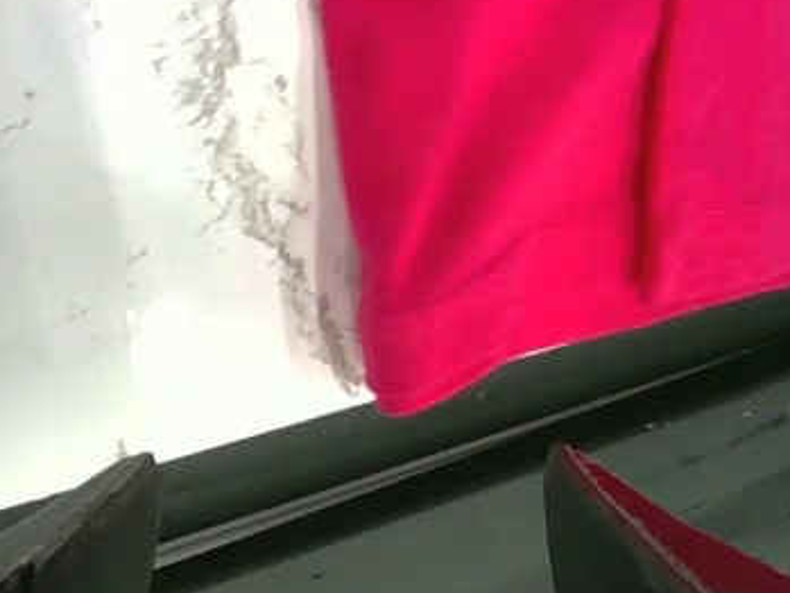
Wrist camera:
Along the gripper's forward direction, how far do the fingertips have left to the red cloth seen at (639, 57)? No need to be exact. Say it as you would aloud.
one hundred millimetres

How far left or right of the fingertips is the red cloth seen at (639, 57)? No need to be exact. Say it as you would aloud.
right sixty-six millimetres

